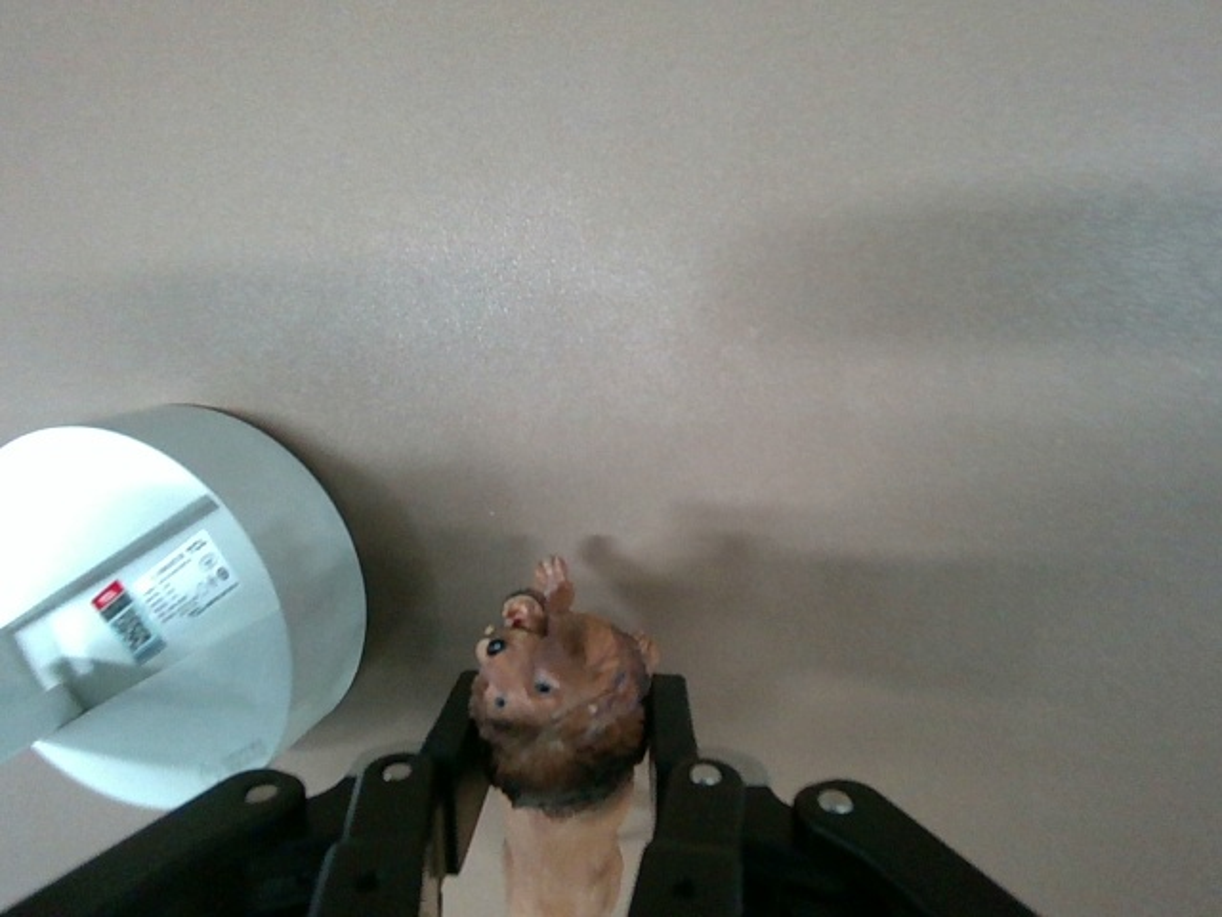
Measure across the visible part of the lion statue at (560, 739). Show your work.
Actual size ≈ 3.0 cm
Endpoints: (477, 729), (644, 750)
Size in pixels = √((644 − 477)² + (750 − 729)²) = 168 px
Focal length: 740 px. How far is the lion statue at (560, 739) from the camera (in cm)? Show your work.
Distance = focal length × actual size / size in pixels = 740 × 3.0 / 168 = 13.2 cm
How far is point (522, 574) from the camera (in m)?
0.21
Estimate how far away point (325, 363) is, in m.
0.21
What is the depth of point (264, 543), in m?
0.20
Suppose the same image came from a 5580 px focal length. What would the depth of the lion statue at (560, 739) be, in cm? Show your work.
Distance = focal length × actual size / size in pixels = 5580 × 3.0 / 168 = 99.6 cm
